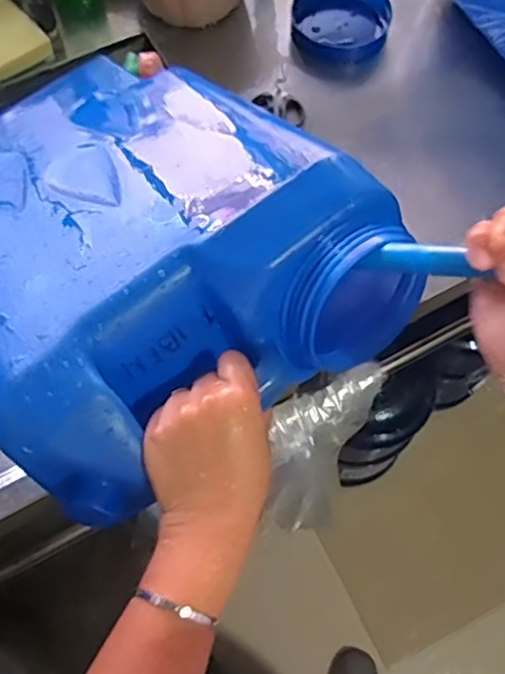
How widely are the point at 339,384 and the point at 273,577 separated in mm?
620

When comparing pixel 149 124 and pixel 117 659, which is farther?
pixel 149 124

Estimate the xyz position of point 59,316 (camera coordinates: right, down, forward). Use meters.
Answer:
(-0.127, -0.014, 0.412)

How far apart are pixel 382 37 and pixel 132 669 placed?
730mm

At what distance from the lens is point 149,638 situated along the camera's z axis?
346 mm

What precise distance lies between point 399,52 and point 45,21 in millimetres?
468

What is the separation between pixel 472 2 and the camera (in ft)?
2.427

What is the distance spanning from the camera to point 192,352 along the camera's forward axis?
457mm

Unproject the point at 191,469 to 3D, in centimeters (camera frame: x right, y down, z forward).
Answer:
(-3.8, 8.1, 39.0)

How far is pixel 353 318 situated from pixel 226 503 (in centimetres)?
21.9

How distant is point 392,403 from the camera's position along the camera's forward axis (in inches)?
43.64

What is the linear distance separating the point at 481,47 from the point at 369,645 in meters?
1.095

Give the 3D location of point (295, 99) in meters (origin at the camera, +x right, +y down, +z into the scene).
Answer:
(0.050, -0.276, 0.729)

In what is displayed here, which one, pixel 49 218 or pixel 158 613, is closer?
pixel 158 613

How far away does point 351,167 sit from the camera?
0.452 metres

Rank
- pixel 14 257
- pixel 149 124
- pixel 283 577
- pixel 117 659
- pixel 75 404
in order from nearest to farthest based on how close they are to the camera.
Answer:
pixel 117 659 → pixel 75 404 → pixel 14 257 → pixel 149 124 → pixel 283 577

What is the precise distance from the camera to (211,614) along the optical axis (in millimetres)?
366

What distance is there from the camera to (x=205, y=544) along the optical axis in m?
0.378

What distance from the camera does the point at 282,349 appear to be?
1.504 feet

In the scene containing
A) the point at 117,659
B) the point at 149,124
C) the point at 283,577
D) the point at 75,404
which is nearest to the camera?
the point at 117,659

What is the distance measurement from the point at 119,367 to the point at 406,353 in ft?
1.857

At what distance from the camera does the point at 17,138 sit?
1.842 ft

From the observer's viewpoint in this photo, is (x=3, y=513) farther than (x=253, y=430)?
Yes
